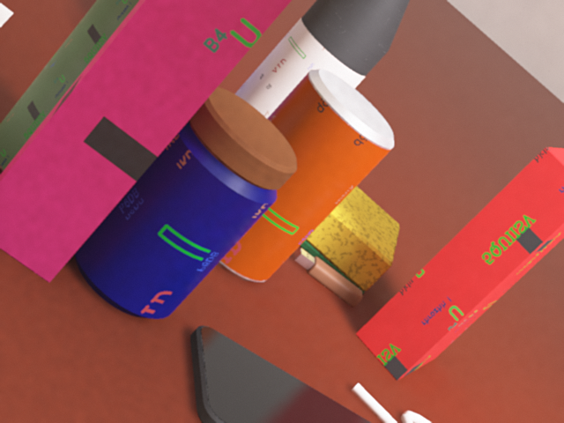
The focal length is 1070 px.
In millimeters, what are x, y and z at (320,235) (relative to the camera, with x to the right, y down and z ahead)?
(27, 17, 750)

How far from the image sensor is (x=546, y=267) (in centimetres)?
127.5

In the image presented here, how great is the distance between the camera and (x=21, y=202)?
477mm

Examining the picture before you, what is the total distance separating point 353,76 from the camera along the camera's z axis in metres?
0.729

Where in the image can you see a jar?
(188, 208)

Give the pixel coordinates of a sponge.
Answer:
(355,240)

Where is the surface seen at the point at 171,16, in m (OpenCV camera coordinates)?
(-0.045, -0.080, 0.442)

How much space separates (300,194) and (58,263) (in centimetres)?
17.1

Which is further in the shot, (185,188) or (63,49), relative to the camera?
(63,49)

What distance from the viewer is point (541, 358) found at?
0.970 m

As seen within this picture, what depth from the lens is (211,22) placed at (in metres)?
0.443

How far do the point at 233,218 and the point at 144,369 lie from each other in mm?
81

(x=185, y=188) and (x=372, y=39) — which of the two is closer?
(x=185, y=188)

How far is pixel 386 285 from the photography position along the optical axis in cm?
82.1

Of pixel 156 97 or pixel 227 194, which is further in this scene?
pixel 227 194

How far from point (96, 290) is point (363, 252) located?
0.904 feet

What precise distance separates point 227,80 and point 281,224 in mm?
339

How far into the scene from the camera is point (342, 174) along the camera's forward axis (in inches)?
24.07

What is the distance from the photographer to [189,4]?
440mm
